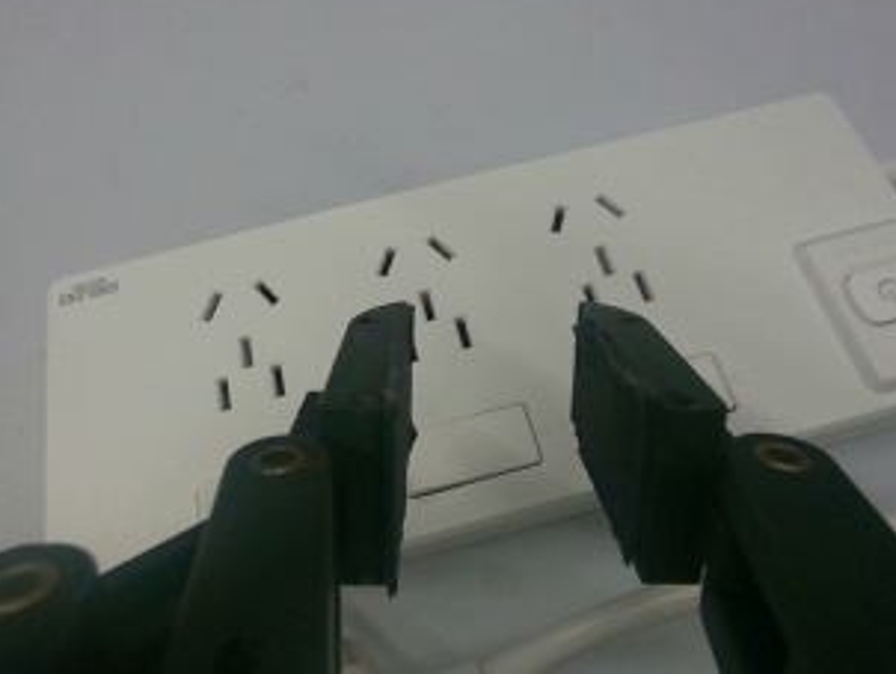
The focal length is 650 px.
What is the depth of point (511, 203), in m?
0.164
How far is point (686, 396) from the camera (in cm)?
7.3
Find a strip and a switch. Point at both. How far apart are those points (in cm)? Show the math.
Strip: pixel (701, 185), depth ≈ 16.2 cm
Switch: pixel (885, 295), depth ≈ 14.4 cm
Difference in the image plane ≈ 4.4 cm
Depth difference = 16.2 − 14.4 = 1.8 cm
Distance = √(difference in the image plane² + depth difference²) = √(4.4² + 1.8²) = 4.8 cm
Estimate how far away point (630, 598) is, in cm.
12.5
